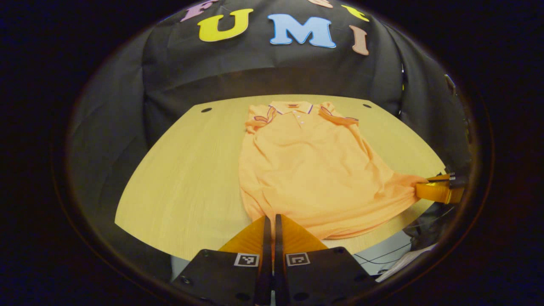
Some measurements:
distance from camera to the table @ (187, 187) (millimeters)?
It's 258 millimeters away.
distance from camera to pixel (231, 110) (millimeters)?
It's 576 millimeters away.
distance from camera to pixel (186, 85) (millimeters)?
It's 622 millimeters away.
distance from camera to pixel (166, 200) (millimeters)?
It's 225 millimeters away.
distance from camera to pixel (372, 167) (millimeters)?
It's 263 millimeters away.
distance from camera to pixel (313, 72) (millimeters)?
It's 618 millimeters away.
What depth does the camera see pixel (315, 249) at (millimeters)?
Close to 76 millimeters.
